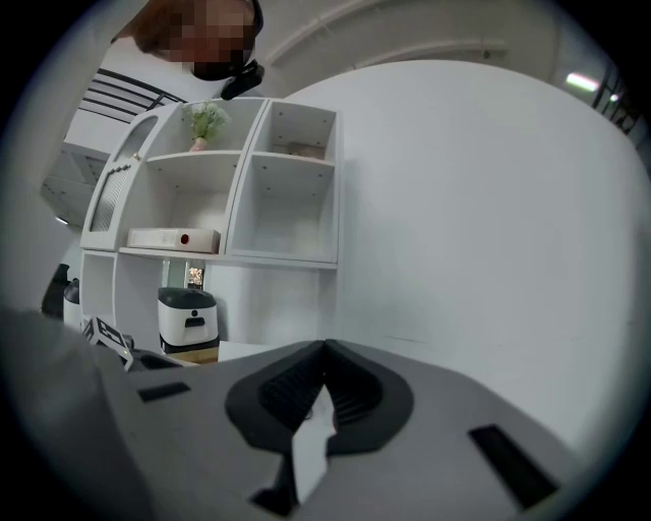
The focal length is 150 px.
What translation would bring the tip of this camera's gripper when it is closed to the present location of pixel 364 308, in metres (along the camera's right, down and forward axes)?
(0.150, 0.126, 0.449)

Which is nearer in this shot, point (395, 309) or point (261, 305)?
point (395, 309)

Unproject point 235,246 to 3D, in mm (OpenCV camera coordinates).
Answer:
(-236, -38, 362)

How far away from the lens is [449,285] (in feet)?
1.284

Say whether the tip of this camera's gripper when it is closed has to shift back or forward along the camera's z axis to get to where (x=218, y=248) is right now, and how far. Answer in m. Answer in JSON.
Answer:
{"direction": "forward", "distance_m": 0.234}

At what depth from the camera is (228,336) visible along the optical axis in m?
1.219

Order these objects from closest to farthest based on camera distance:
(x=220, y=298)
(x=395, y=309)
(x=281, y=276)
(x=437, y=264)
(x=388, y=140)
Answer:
(x=437, y=264) < (x=395, y=309) < (x=388, y=140) < (x=281, y=276) < (x=220, y=298)

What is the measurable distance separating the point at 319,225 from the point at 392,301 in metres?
0.394

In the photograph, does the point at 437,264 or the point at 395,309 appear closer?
the point at 437,264

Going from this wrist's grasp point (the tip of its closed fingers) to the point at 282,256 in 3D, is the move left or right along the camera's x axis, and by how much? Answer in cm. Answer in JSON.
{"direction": "left", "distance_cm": 10.1}

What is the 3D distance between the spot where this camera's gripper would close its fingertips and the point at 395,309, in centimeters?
46.3

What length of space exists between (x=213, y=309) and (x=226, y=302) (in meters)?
0.155

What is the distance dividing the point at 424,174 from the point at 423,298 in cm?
44.0

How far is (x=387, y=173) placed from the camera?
0.553 m

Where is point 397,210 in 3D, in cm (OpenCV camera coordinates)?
(25.7, -18.8, 51.6)

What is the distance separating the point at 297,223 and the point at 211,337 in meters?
1.253

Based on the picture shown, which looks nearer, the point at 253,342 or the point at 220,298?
the point at 253,342

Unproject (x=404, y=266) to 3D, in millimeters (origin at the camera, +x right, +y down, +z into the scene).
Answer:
(263, 15, 486)

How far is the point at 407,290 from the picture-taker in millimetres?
470

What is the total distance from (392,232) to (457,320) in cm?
35.9

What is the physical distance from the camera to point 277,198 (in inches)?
23.97

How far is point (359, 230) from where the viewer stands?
0.605m

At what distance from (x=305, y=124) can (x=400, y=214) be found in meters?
0.550

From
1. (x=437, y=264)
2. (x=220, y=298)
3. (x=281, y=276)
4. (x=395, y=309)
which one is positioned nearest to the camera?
(x=437, y=264)

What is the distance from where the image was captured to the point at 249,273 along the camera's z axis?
41.63 inches

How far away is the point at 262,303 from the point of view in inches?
36.53

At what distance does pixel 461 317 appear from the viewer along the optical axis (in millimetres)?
355
